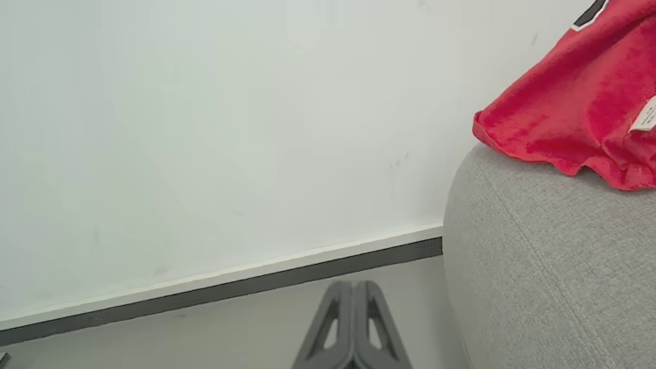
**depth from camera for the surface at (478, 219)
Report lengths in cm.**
36.8 cm

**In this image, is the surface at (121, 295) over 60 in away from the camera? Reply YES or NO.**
NO

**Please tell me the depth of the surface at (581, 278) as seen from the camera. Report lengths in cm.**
24.4 cm

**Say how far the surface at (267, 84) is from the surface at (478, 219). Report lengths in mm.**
413 mm

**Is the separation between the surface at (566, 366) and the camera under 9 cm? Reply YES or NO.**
NO

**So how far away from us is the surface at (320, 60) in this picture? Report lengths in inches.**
25.7 in

